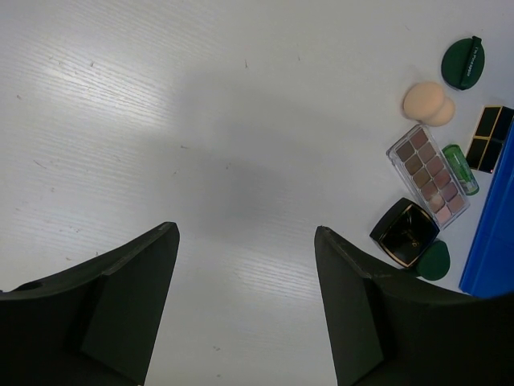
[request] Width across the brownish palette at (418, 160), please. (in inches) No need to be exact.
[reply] 2 in
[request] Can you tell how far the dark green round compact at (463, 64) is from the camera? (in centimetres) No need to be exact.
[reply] 34 cm
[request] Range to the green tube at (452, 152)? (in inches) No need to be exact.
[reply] 14 in
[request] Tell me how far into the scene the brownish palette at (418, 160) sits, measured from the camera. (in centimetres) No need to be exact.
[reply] 36 cm
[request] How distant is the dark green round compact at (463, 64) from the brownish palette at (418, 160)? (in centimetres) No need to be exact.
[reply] 11 cm
